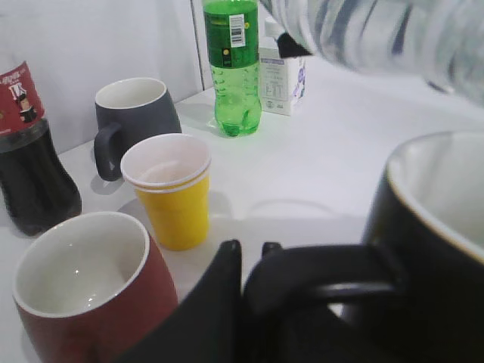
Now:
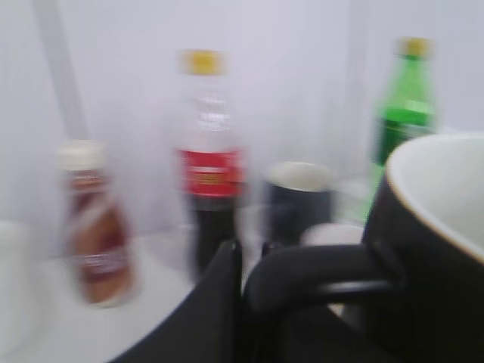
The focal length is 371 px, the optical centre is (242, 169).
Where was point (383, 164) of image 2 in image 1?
[217, 64]
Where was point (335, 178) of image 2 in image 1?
[190, 89]
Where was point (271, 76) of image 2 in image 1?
out of view
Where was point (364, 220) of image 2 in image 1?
[219, 126]
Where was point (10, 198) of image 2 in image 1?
out of view
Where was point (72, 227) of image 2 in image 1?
out of view
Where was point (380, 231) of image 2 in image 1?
on the gripper
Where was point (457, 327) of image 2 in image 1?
on the gripper
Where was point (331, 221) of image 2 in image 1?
[176, 133]
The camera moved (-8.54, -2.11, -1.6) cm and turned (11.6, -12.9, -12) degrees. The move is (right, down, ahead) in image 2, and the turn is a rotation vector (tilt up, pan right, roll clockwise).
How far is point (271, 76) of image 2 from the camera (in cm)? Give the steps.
In image 1: out of view, so can't triangulate
Estimated depth ≈ 48.4 cm
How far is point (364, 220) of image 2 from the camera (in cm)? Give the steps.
In image 1: (219, 126)
Lens distortion: small
Corrected for the turn = (219, 126) rotated by (-11.6, 12.9, 12) degrees = (304, 206)
Parallax in x = 304 − 364 = -60 px
Pixels from centre = 304 − 242 = 62 px
Depth = (focal length × move right − pixels from centre × move ahead) / parallax = (371 × (-8.54) − 62 × (-1.6)) / (-60) = (-3168.34 − (-99.2)) / (-60) = -3069.14 / (-60) = 51.2 cm
